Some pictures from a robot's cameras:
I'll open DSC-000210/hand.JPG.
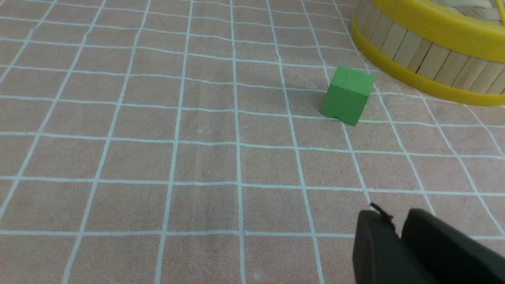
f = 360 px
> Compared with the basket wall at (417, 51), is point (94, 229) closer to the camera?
yes
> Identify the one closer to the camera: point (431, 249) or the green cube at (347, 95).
The closer one is point (431, 249).
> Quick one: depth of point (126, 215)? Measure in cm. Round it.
It's about 23 centimeters away.
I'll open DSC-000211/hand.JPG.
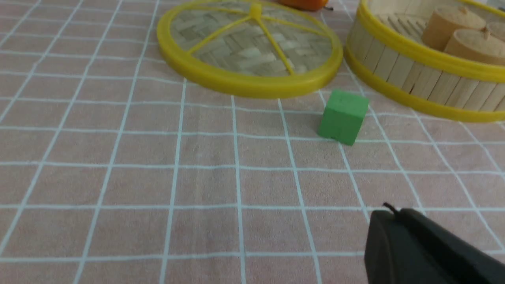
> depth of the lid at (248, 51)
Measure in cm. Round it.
That's 38 centimeters.
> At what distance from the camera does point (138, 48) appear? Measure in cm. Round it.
Maybe 41 centimeters.
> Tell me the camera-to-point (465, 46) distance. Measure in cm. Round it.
I'd say 37 centimeters.
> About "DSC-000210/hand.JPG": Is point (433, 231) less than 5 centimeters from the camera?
no
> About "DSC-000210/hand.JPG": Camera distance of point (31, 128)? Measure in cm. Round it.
I'd say 26 centimeters.
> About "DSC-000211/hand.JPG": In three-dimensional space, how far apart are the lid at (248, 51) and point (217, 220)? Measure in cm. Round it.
Close to 20 centimeters.
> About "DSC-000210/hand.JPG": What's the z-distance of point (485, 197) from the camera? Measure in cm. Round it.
Maybe 29 centimeters.
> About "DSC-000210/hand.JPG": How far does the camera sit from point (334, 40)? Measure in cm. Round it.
About 43 centimeters from the camera.
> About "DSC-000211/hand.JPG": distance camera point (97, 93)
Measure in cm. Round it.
Its depth is about 34 centimeters.
